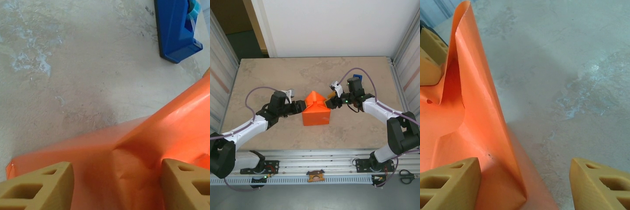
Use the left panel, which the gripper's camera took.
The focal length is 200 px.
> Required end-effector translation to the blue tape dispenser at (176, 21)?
0.119 m to the right, 0.035 m up and 0.340 m forward
